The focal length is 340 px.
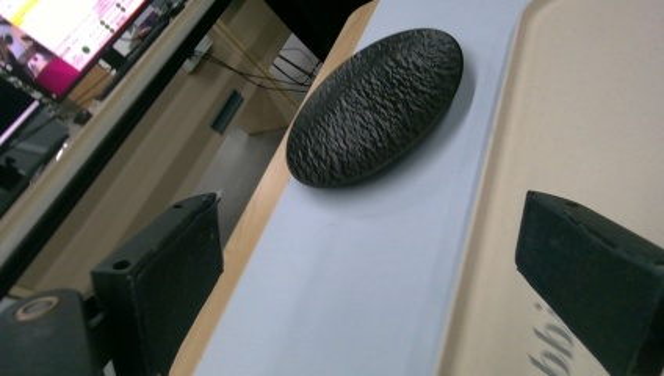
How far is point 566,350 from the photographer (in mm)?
160

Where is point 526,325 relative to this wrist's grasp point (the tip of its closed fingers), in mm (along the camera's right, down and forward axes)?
(91, 64, 62)

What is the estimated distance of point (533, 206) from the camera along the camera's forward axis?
88 millimetres

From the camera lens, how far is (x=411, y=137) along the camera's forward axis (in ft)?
0.944

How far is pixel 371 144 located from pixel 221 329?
228mm

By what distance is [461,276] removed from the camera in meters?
0.199

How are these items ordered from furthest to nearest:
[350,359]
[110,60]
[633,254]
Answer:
[110,60], [350,359], [633,254]

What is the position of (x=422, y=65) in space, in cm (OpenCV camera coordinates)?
(9.0, -12.3, 34.1)

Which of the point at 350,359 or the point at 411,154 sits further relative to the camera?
the point at 411,154

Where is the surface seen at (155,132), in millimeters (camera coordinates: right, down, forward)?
(-624, -196, 1197)

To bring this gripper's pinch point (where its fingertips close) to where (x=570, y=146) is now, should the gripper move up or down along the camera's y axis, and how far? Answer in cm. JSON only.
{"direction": "up", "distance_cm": 3.3}

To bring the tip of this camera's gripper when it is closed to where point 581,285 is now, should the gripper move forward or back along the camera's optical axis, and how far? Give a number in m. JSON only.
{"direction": "back", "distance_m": 0.040}

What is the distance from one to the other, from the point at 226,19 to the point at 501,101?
1417mm

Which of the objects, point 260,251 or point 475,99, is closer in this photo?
point 475,99

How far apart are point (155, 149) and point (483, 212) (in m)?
1.228

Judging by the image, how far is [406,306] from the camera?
0.225 m

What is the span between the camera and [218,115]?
4.548ft

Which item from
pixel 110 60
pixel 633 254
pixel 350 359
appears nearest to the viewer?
pixel 633 254

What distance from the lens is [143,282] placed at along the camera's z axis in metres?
0.060

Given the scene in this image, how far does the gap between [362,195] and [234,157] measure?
5.821ft

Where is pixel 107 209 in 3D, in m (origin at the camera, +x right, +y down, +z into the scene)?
(-0.728, 0.069, 1.093)

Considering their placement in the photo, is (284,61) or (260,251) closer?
(260,251)

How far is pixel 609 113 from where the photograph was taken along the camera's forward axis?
8.24 inches

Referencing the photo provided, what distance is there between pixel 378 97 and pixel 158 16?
157.1 cm

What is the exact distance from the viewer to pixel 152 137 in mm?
1189

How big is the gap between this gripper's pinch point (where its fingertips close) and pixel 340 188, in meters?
0.219

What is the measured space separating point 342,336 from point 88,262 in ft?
3.736
